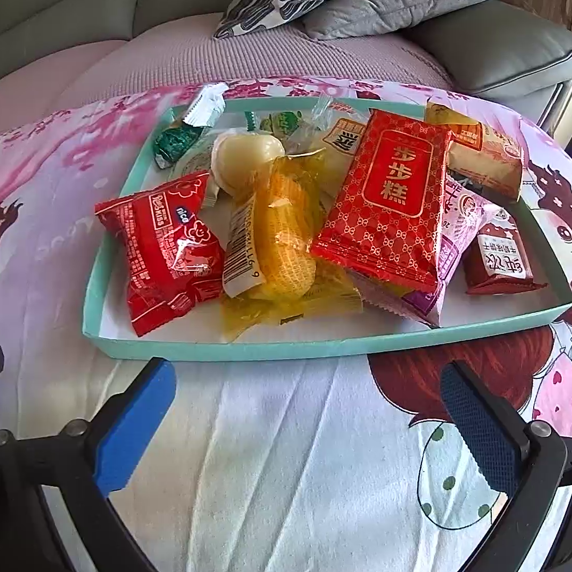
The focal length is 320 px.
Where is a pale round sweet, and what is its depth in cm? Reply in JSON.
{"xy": [242, 155], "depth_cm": 19.2}
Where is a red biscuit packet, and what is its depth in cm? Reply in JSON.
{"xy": [166, 253], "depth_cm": 14.9}
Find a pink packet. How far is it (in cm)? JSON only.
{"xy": [460, 233], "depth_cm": 15.7}
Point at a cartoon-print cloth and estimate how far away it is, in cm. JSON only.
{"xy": [279, 444], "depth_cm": 13.4}
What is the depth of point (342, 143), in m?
0.198
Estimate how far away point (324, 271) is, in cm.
15.3
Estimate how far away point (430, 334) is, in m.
0.145
